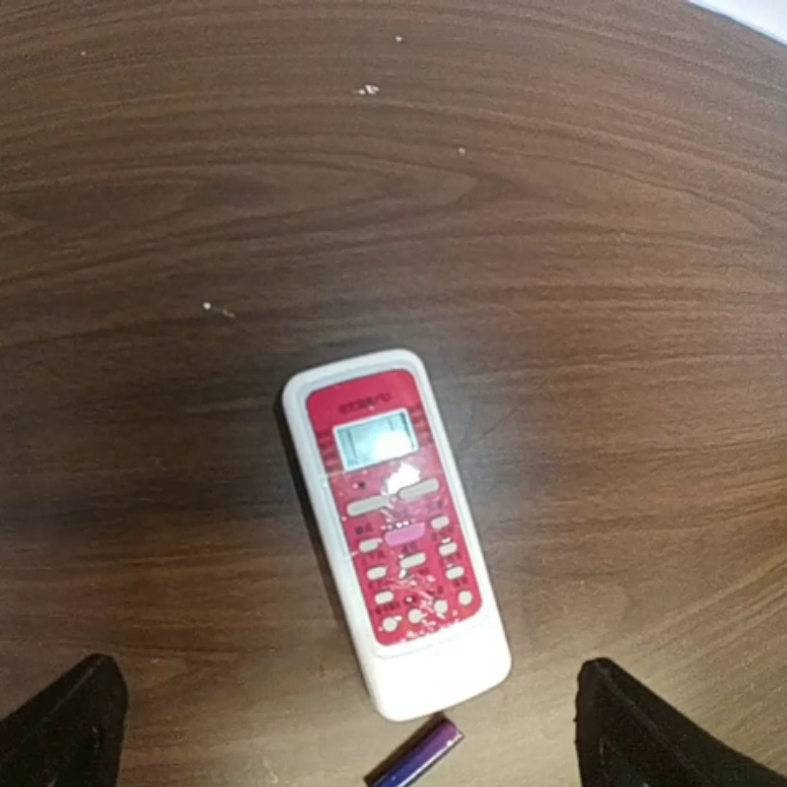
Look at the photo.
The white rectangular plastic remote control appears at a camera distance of 19.1 cm.
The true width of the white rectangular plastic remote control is 5.4 cm.
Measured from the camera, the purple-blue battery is 18.7 cm away.
